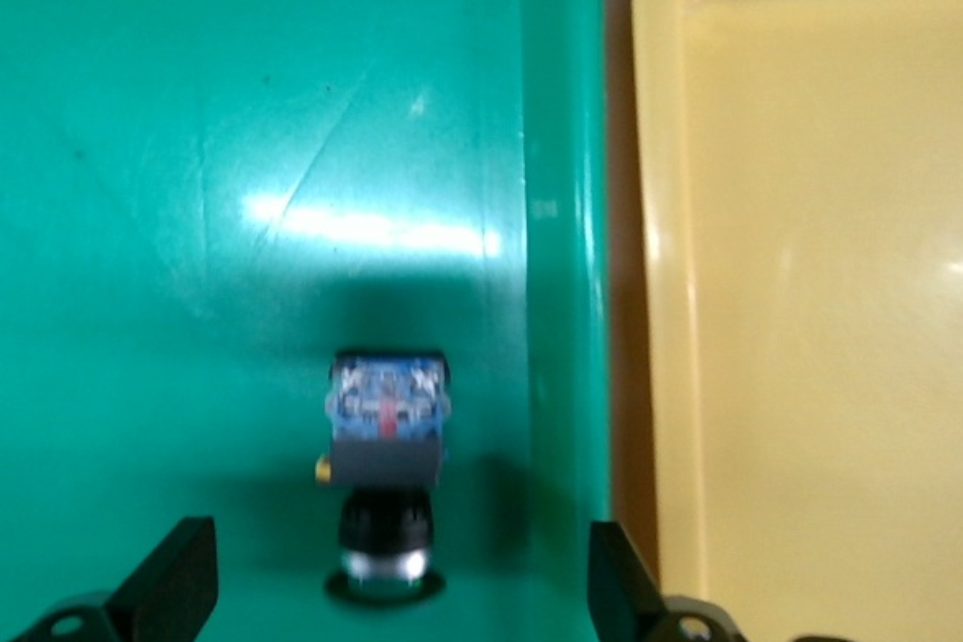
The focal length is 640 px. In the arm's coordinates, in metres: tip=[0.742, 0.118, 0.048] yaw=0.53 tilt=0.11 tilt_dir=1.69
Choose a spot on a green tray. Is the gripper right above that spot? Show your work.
Green tray: pixel (237, 146)
Where the gripper would land: (409, 505)
Gap right in the picture: about -0.055 m
Gap up in the picture: about 0.112 m
Picture right, in the arm's axes = (cos(yaw), sin(yaw)) = (cos(0.53), sin(0.53)) = (0.863, 0.506)
Picture up, in the arm's axes = (-sin(yaw), cos(yaw)) = (-0.506, 0.863)
Move = gap right * picture right + gap up * picture up = -0.055 * (0.863, 0.506) + 0.112 * (-0.506, 0.863) = (-0.104, 0.069) m
Goal = tip + move = (0.742, 0.118) + (-0.104, 0.069) = (0.638, 0.187) m
Length of the move = sqrt((-0.104)^2 + 0.069^2) = 0.125 m
Lined up (within 0.02 m)? 0.125 >= 0.02, so no
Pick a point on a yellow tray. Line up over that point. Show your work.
Yellow tray: pixel (804, 33)
Where the gripper would land: (409, 505)
Gap right in the picture: about 0.136 m
Gap up in the picture: about 0.151 m
Picture right, in the arm's axes = (cos(yaw), sin(yaw)) = (cos(0.53), sin(0.53)) = (0.863, 0.506)
Picture up, in the arm's axes = (-sin(yaw), cos(yaw)) = (-0.506, 0.863)
Move = gap right * picture right + gap up * picture up = 0.136 * (0.863, 0.506) + 0.151 * (-0.506, 0.863) = (0.041, 0.199) m
Goal = tip + move = (0.742, 0.118) + (0.041, 0.199) = (0.783, 0.317) m
Length of the move = sqrt(0.041^2 + 0.199^2) = 0.203 m
Lined up already (within 0.02 m)? 0.203 >= 0.02, so no
